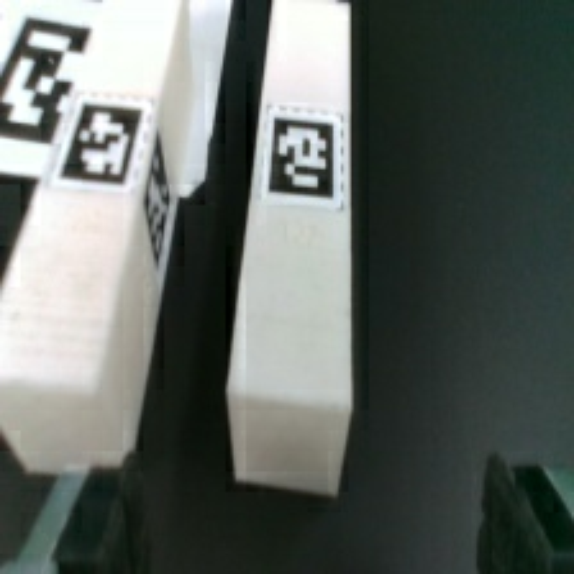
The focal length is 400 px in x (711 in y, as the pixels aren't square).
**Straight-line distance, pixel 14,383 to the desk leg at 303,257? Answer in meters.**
Looks like 0.074 m.

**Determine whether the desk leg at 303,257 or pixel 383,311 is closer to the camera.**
The closer one is the desk leg at 303,257.

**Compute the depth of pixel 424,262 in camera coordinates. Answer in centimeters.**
Maybe 15.5 cm.

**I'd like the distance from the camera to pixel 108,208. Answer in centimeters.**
Maybe 11.9 cm.

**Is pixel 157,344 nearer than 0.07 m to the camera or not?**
no

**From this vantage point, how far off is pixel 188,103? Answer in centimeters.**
17.1 cm or so.

